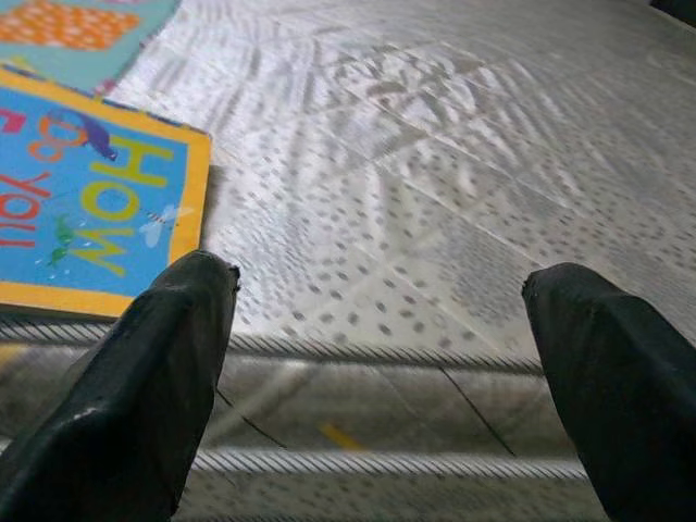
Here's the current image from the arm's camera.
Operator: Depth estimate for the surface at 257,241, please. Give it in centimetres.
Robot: 31.2 centimetres
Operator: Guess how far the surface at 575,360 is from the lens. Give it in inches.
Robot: 3.2 inches
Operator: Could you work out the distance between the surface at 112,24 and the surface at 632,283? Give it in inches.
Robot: 25.2 inches
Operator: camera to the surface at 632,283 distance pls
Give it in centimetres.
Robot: 34.8 centimetres
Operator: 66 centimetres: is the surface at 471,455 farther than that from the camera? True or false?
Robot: False
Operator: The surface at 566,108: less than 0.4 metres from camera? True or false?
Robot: False
